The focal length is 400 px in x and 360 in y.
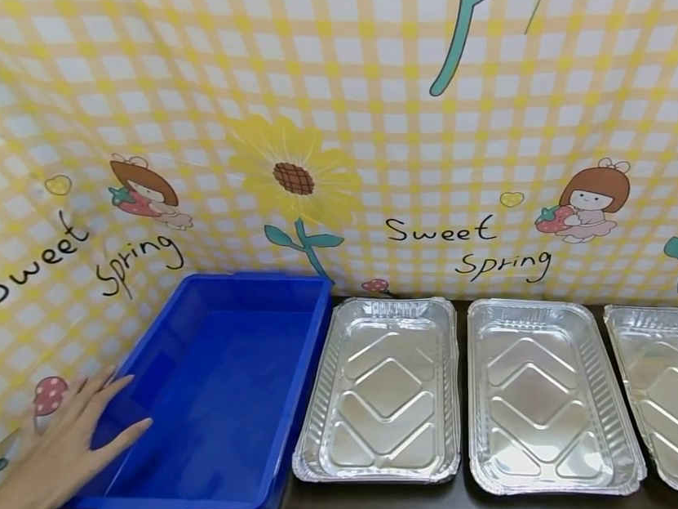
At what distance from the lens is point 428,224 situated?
0.55 meters

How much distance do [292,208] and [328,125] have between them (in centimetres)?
18.3

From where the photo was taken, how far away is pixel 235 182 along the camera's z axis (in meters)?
0.60

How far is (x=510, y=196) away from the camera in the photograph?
0.49 m

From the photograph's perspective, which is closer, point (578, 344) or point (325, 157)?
point (325, 157)

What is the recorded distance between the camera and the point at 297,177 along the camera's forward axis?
546 millimetres

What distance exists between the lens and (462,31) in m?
0.35

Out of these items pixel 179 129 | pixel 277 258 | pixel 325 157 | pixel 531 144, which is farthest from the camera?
pixel 277 258

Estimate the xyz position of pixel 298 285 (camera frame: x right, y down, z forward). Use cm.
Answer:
(-6.4, 5.7, 69.2)

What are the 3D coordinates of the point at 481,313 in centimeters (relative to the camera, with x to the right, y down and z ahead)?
(23.8, 11.1, 64.2)

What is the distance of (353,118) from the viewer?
0.44 metres

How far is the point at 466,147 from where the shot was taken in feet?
1.47

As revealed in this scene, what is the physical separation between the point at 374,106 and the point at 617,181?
0.33 meters

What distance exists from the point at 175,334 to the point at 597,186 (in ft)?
2.22

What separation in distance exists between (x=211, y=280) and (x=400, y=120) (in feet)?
1.48

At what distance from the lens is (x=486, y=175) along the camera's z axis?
0.48m

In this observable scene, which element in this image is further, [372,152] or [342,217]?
[342,217]

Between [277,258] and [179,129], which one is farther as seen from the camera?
[277,258]

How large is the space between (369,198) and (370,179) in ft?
0.11

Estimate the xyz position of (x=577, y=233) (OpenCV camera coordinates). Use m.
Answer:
(0.358, -0.035, 0.544)

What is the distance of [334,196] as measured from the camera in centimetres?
55.2

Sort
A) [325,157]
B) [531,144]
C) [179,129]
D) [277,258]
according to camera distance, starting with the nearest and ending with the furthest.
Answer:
[531,144] < [325,157] < [179,129] < [277,258]

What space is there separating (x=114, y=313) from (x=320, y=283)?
300 mm
